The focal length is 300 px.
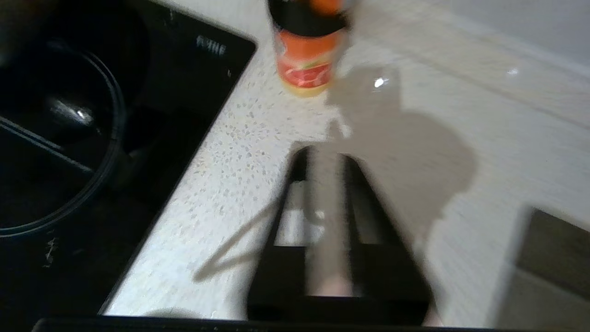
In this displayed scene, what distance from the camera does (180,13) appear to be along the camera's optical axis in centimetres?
29.5

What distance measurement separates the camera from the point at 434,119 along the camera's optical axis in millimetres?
266

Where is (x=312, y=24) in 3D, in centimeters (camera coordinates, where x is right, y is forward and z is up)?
(1.0, 18.8, 9.2)

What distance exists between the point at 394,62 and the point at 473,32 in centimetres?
8.0

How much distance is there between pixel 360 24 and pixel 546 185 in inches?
8.57

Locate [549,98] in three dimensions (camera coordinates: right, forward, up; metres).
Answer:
(0.229, 0.269, 0.064)

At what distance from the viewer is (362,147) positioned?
0.263 m

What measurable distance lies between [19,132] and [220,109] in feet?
0.585

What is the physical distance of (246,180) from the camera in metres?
0.257

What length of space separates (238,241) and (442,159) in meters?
0.188

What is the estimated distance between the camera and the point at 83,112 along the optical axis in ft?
0.886

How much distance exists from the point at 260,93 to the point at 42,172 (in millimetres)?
201

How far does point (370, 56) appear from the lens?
27.9 centimetres

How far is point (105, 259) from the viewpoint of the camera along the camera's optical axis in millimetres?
242

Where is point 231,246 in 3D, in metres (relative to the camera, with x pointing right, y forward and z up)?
(-0.054, 0.246, -0.063)

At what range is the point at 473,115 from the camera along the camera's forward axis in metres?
0.267

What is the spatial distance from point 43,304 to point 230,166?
181mm

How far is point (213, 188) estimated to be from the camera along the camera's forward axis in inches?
10.06
